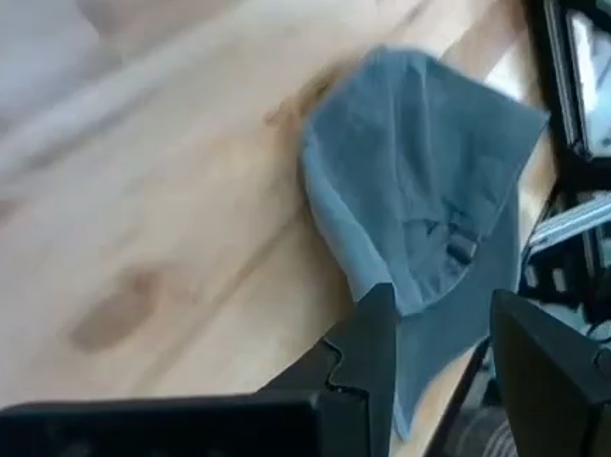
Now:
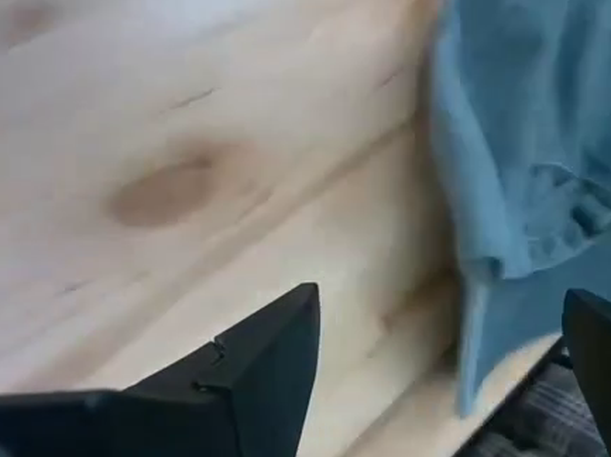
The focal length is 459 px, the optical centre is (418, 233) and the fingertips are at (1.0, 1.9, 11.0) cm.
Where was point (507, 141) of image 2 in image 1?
[377, 210]
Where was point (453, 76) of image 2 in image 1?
[321, 175]
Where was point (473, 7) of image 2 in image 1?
[325, 122]
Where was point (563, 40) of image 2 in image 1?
[399, 126]
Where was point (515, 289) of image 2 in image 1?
[420, 323]
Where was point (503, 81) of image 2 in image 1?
[361, 167]
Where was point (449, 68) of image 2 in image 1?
[317, 169]
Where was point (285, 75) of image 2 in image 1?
[195, 205]
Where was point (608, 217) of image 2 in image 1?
[473, 247]
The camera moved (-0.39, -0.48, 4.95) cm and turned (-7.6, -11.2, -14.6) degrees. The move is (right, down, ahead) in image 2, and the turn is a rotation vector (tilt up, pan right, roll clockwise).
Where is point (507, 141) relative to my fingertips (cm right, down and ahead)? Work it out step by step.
Same point in image 1: (377, 210)
Lens distortion: small
Without the rotation = (377, 210) rotated by (7.6, 11.2, 14.6) degrees = (481, 150)
Parallax in x = 481 - 507 = -26 px
Pixels from centre = 481 - 418 = 63 px
Depth = (focal length × move right - pixels from centre × move ahead) / parallax = (459 × (-0.39) - 63 × 4.95) / (-26) = (-179.01 - 311.85) / (-26) = -490.86 / (-26) = 18.9 cm
Right of the camera = (x - centre x) × depth / focal length = (507 - 418) × 18.9 / 459 = 3.7 cm
Down from the camera = (y - centre y) × depth / focal length = (141 - 233) × 18.9 / 459 = -3.8 cm
Offset = (right, down, depth) - fingertips = (3.7, -3.8, 18.9) - (1.0, 1.9, 11.0) = (2.7, -5.7, 7.9) cm
Between the fingers? no
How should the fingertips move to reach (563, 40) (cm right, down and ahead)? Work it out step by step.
Same point in image 1: (399, 126)
Lens distortion: small
Without the rotation = (399, 126) rotated by (7.6, 11.2, 14.6) degrees = (527, 68)
Parallax in x = 527 - 563 = -36 px
Pixels from centre = 527 - 418 = 109 px
Depth = (focal length × move right - pixels from centre × move ahead) / parallax = (459 × (-0.39) - 109 × 4.95) / (-36) = (-179.01 - 539.55) / (-36) = -718.56 / (-36) = 20.0 cm
Right of the camera = (x - centre x) × depth / focal length = (563 - 418) × 20.0 / 459 = 6.3 cm
Down from the camera = (y - centre y) × depth / focal length = (40 - 233) × 20.0 / 459 = -8.4 cm
Offset = (right, down, depth) - fingertips = (6.3, -8.4, 20.0) - (1.0, 1.9, 11.0) = (5.3, -10.3, 9.0) cm
Between the fingers? no
